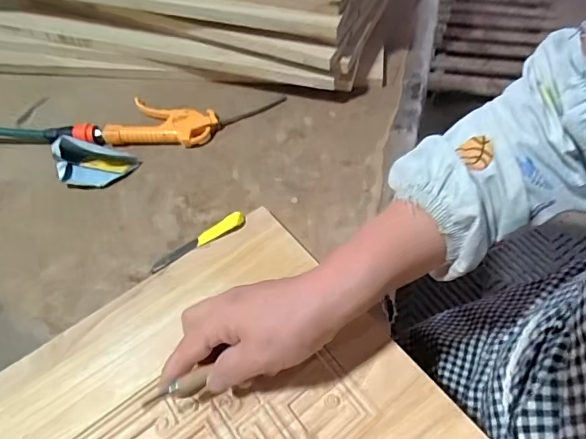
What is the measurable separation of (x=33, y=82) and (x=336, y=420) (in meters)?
0.622

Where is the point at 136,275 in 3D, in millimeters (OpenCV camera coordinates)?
(-156, 56, 455)

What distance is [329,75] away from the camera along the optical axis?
1.757 feet

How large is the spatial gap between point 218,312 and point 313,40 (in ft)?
1.138

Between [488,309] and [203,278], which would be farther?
[488,309]

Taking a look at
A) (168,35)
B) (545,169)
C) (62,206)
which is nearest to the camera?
(545,169)

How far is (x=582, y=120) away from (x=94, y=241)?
17.82 inches

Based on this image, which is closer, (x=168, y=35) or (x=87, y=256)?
(x=87, y=256)

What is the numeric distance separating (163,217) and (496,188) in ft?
1.118

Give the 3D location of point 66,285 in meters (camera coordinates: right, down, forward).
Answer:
(-0.224, 0.066, 0.455)

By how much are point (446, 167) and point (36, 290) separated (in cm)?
40.4

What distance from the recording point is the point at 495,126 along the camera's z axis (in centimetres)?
30.8

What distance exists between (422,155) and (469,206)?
0.059 metres

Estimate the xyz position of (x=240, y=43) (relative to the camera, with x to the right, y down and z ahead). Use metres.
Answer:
(-0.066, -0.220, 0.560)

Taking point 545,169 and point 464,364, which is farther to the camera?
point 464,364

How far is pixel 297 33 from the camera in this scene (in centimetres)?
51.7

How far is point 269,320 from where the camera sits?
0.967ft

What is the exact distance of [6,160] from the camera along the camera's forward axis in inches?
22.11

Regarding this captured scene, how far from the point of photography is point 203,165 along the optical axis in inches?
21.04

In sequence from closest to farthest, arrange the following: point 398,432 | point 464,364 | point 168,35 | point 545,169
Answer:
point 545,169 < point 398,432 < point 464,364 < point 168,35

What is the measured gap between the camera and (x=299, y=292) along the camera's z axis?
29.7 cm

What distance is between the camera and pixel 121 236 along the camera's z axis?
48.2cm

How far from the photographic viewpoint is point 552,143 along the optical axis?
0.285 metres
